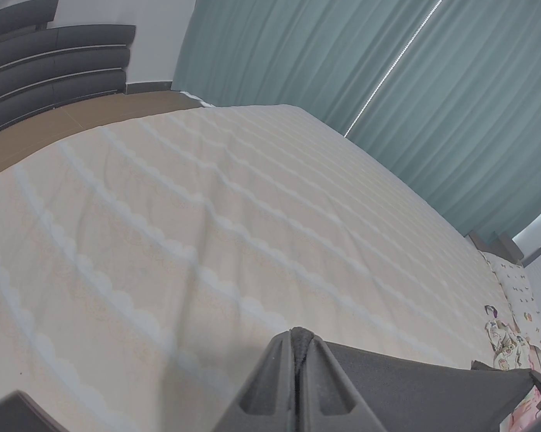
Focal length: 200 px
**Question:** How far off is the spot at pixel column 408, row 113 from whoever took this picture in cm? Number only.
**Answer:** 108.4

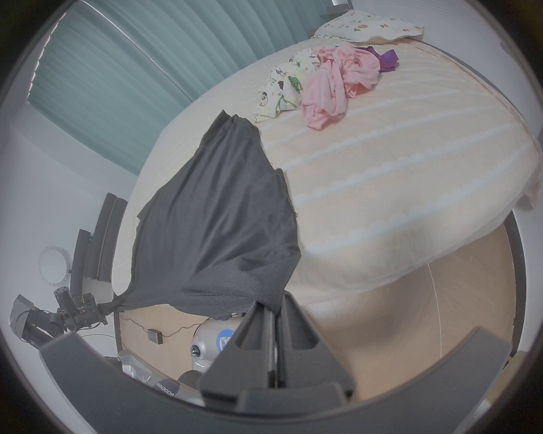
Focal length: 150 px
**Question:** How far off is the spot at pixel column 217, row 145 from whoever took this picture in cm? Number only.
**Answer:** 38.5

